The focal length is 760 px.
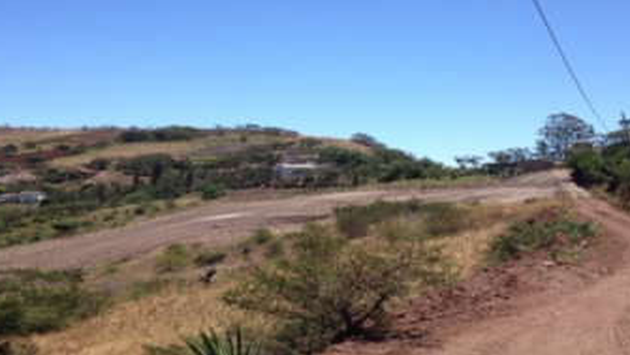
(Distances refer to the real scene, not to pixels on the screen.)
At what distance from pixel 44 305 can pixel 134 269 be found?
12139 mm

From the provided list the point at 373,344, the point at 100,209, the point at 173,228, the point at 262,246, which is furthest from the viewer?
the point at 100,209

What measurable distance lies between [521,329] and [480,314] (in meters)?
0.98

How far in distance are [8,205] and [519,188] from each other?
51.5m

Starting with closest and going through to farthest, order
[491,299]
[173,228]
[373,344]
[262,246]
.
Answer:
[373,344], [491,299], [262,246], [173,228]

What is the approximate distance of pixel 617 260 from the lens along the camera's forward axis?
1465 centimetres

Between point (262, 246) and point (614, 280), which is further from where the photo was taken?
point (262, 246)

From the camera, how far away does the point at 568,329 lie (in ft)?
28.7

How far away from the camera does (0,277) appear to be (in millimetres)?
35217

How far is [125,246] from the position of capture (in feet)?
144

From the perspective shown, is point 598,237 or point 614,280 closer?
point 614,280

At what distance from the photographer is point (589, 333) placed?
8.52 m

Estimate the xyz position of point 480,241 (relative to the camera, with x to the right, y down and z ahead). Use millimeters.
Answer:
(4365, 1681, 20284)

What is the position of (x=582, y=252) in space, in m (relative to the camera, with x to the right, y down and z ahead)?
(5.31, 1.49, 15.32)

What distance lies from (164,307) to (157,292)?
15.7 ft

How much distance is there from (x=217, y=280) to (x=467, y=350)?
17.1 m

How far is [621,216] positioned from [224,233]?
22.9 meters

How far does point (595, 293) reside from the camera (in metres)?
11.1

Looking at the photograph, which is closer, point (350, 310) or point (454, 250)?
point (350, 310)

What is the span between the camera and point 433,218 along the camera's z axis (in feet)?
102

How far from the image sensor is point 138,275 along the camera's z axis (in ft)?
105

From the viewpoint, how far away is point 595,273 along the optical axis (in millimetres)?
13001

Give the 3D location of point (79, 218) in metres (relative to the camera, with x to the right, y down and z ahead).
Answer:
(-20.57, 3.60, 66.73)
